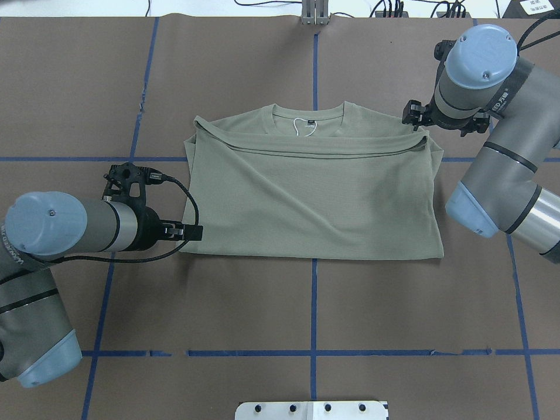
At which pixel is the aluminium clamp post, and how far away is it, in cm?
(314, 10), 99.0 cm
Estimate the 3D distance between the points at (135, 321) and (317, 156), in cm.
48.6
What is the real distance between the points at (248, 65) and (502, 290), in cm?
75.7
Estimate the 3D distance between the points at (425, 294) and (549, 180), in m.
0.38
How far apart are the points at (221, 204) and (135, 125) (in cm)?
29.4
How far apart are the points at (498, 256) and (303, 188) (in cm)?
41.9
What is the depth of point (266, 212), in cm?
83.3
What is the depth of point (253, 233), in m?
0.83
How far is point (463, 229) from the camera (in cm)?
84.8
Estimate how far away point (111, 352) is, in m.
0.76
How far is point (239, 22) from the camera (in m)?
1.03
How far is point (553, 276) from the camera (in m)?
0.82
